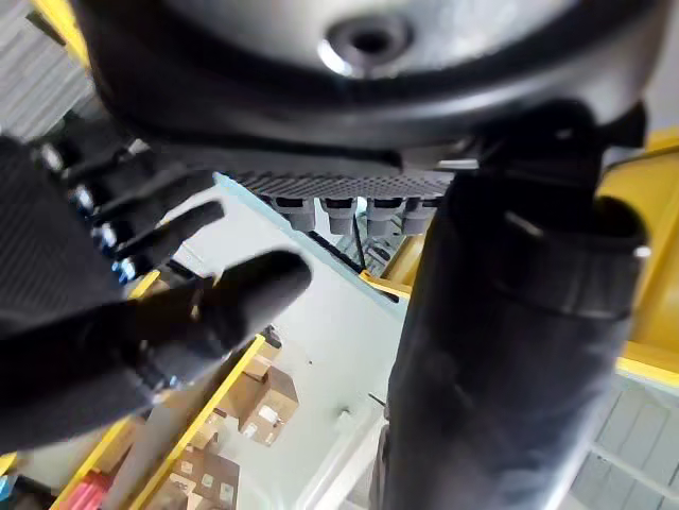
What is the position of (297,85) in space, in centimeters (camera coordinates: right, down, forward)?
(-0.8, -2.6, 4.5)

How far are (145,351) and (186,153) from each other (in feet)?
0.208

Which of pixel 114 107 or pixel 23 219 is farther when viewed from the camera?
pixel 23 219

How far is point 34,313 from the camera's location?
0.124 meters

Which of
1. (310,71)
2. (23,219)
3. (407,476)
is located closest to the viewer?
(310,71)

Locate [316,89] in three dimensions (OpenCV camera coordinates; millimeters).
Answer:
(-5, -26, 45)

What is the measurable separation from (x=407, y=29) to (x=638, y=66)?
1.18 inches

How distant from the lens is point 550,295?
4.3 centimetres

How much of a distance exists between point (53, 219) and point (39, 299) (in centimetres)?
3.4

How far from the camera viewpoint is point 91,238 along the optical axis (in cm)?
15.5

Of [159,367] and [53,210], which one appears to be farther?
[53,210]

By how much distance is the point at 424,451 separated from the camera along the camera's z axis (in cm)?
6.5

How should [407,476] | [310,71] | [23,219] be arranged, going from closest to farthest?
[310,71], [407,476], [23,219]

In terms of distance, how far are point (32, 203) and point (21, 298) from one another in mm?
38

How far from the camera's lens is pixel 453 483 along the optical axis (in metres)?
0.063

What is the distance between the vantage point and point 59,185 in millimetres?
147

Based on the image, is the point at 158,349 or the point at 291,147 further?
the point at 158,349

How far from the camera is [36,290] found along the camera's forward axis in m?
0.126

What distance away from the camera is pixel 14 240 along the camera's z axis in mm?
118

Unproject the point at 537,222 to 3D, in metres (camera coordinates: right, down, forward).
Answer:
(0.025, -0.007, 0.043)

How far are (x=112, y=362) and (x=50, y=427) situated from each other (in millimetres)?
29

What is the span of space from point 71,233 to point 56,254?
13 mm

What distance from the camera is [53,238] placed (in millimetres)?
134
